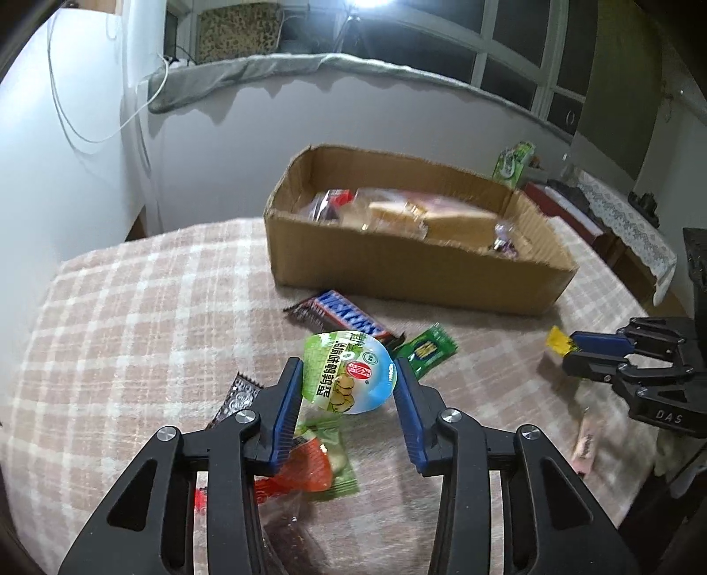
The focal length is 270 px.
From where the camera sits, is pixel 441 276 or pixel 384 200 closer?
pixel 441 276

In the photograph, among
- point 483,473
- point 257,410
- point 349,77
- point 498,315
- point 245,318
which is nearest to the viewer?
point 483,473

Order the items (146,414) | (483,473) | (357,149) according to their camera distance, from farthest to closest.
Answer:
(357,149) → (146,414) → (483,473)

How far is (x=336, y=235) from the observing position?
6.48 inches

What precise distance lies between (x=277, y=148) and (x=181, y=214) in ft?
1.003

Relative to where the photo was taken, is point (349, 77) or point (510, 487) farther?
point (349, 77)

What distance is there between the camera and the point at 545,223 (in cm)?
23.0

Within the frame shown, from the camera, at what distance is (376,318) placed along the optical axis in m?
0.197

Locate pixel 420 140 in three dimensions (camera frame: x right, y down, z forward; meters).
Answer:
(0.193, -0.420, 0.680)

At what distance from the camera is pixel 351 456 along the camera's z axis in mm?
126

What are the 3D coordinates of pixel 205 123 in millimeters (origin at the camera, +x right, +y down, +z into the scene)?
(-333, -377, 471)

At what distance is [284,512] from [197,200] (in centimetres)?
70.4

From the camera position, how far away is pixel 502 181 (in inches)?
32.05

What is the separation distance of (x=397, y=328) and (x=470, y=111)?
78.9 cm

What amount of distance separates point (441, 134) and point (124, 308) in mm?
828

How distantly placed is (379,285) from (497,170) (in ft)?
2.968

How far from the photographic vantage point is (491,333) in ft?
0.654

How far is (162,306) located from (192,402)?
88mm

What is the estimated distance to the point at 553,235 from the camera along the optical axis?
0.216m

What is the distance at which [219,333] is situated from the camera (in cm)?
17.0

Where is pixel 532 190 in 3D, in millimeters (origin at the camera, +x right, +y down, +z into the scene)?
(608, -334, 738)

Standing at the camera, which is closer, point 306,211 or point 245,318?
point 245,318

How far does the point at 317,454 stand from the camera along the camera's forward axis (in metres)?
0.109
